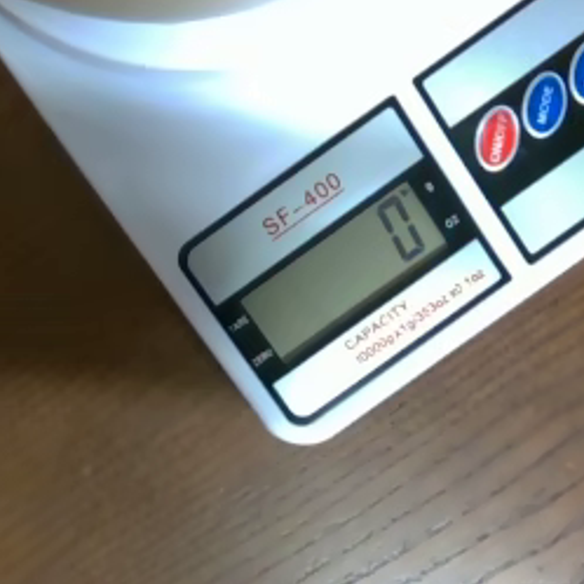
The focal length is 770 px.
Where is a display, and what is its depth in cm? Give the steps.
Position in the image: (385, 245)
Edge pixels: (261, 329), (429, 212)
Apparent size = √((429 - 261)² + (329 - 212)²) = 205 px
Actual size ≈ 5.2 cm
Depth = focal length · actual size / apparent size = 770 · 5.2 / 205 = 19.5 cm
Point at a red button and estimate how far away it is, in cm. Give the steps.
Position in the image: (498, 132)
Edge pixels: (498, 106), (498, 170)
Apparent size = 170 - 106 = 64 px
Actual size ≈ 1.6 cm
Depth = focal length · actual size / apparent size = 770 · 1.6 / 64 = 19.2 cm
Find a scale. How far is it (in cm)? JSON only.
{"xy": [364, 151], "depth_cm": 19.0}
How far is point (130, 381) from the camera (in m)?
0.214
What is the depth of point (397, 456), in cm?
21.3
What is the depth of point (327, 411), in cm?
19.8
